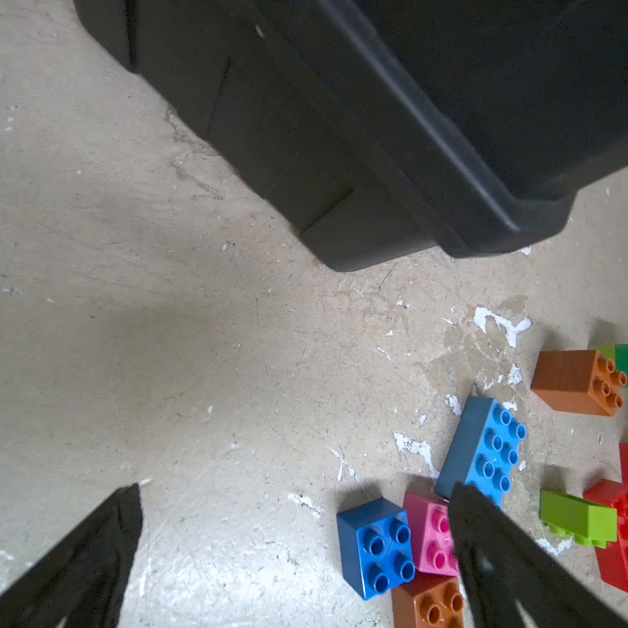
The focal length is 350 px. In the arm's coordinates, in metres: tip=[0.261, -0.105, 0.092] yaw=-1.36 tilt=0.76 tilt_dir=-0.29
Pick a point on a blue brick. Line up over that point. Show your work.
Blue brick: pixel (374, 533)
Going straight down, the gripper lands at: (228, 451)
Gap right in the image ~ 0.070 m
Gap up in the image ~ -0.038 m
Image right, in the arm's axes = (cos(yaw), sin(yaw)) = (cos(-1.36), sin(-1.36)) = (0.209, -0.978)
Image up, in the arm's axes = (-sin(yaw), cos(yaw)) = (0.978, 0.209)
Move = gap right * image right + gap up * image up = 0.070 * (0.209, -0.978) + (-0.038) * (0.978, 0.209) = (-0.023, -0.076) m
Goal = tip + move = (0.261, -0.105) + (-0.023, -0.076) = (0.238, -0.181) m
Length of the move = sqrt((-0.023)**2 + (-0.076)**2) = 0.079 m
Lined up already (within 0.02 m)? 0.079 >= 0.02, so no
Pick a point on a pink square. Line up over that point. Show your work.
Pink square: pixel (434, 557)
Going straight down, the gripper lands at: (228, 451)
Gap right in the image ~ 0.103 m
Gap up in the image ~ -0.053 m
Image right, in the arm's axes = (cos(yaw), sin(yaw)) = (cos(-1.36), sin(-1.36)) = (0.209, -0.978)
Image up, in the arm's axes = (-sin(yaw), cos(yaw)) = (0.978, 0.209)
Move = gap right * image right + gap up * image up = 0.103 * (0.209, -0.978) + (-0.053) * (0.978, 0.209) = (-0.030, -0.112) m
Goal = tip + move = (0.261, -0.105) + (-0.030, -0.112) = (0.231, -0.217) m
Length of the move = sqrt((-0.030)**2 + (-0.112)**2) = 0.116 m
Lined up already (within 0.02 m)? 0.116 >= 0.02, so no
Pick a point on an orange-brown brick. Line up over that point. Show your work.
Orange-brown brick: pixel (577, 382)
Going straight down, the gripper lands at: (228, 451)
Gap right in the image ~ 0.229 m
Gap up in the image ~ 0.029 m
Image right, in the arm's axes = (cos(yaw), sin(yaw)) = (cos(-1.36), sin(-1.36)) = (0.209, -0.978)
Image up, in the arm's axes = (-sin(yaw), cos(yaw)) = (0.978, 0.209)
Move = gap right * image right + gap up * image up = 0.229 * (0.209, -0.978) + 0.029 * (0.978, 0.209) = (0.076, -0.218) m
Goal = tip + move = (0.261, -0.105) + (0.076, -0.218) = (0.337, -0.323) m
Length of the move = sqrt(0.076**2 + (-0.218)**2) = 0.231 m
Lined up already (within 0.02 m)? 0.231 >= 0.02, so no
